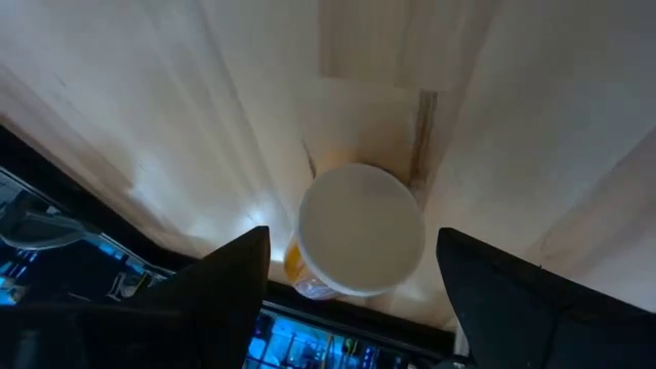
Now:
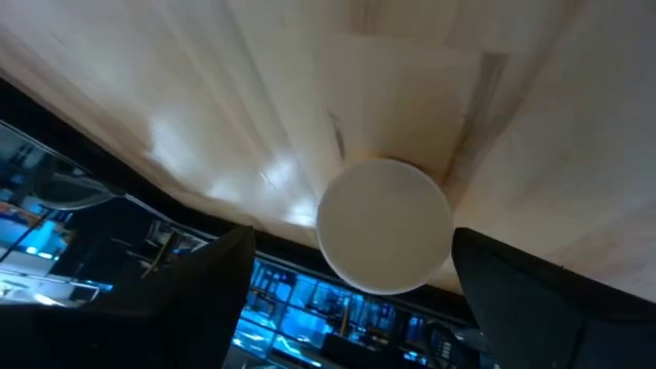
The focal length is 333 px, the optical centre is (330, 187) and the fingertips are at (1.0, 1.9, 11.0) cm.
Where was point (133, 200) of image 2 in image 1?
[108, 240]
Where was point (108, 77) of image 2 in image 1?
[100, 115]
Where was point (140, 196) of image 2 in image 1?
[116, 236]
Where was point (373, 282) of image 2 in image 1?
[354, 282]
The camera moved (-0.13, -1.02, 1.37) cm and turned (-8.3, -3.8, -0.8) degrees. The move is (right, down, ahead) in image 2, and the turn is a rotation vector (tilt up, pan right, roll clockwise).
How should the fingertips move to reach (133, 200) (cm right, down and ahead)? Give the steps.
Match in image 1: (108, 240)
Lens distortion: small, but the point shifts too little to triangulate reliably
Depth by eye ≈ 29.4 cm
Right of the camera = (x − centre x) × depth ÷ focal length = (133 − 330) × 29.4 ÷ 333 = -17.4 cm
Down from the camera = (y − centre y) × depth ÷ focal length = (200 − 187) × 29.4 ÷ 333 = 1.1 cm
From the fingertips = (right, down, depth) − fingertips = (-17.4, 1.1, 29.4) − (1.0, 1.9, 11.0) = (-18.4, -0.8, 18.4) cm
If I closed now, would that point be between the fingertips? no
